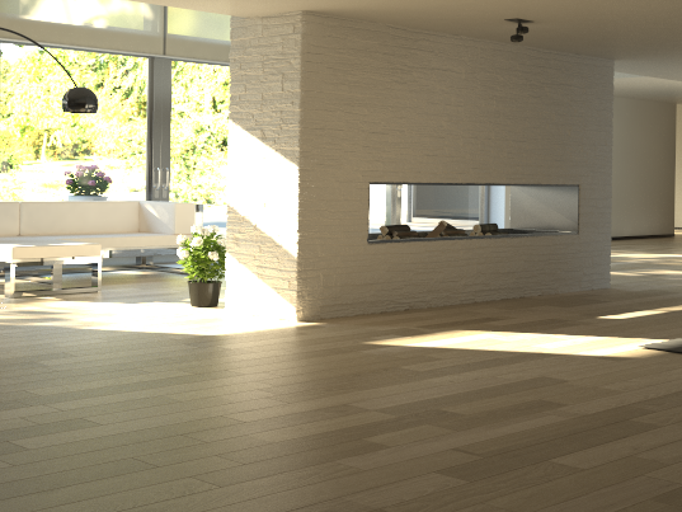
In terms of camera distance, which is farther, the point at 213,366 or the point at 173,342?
the point at 173,342

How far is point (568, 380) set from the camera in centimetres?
527

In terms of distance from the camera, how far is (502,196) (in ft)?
50.4

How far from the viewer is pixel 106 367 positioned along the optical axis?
531 cm

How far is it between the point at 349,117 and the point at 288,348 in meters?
1.94

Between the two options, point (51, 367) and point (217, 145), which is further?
point (217, 145)

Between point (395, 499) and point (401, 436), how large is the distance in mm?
793

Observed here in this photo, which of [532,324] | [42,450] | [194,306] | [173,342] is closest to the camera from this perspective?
[42,450]

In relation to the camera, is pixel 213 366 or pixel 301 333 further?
pixel 301 333

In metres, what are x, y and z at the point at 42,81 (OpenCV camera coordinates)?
(-2.76, -1.61, 10.25)

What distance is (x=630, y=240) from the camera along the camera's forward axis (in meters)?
17.4

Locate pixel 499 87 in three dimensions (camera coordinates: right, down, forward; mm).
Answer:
(1200, -1278, 8485)

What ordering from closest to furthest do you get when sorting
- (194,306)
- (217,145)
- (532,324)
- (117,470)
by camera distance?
(117,470) < (532,324) < (194,306) < (217,145)

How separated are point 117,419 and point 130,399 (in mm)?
378

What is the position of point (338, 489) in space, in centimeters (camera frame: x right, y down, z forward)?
(-1, 68, 338)

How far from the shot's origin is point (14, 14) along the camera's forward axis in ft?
32.5

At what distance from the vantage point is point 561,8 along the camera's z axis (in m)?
6.73

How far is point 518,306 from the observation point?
26.9 ft

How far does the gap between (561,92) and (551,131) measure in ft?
1.14

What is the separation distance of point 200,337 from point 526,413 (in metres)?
2.39

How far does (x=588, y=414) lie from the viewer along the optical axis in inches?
178

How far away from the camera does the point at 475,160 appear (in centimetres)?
833

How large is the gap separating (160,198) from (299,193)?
14.8 ft
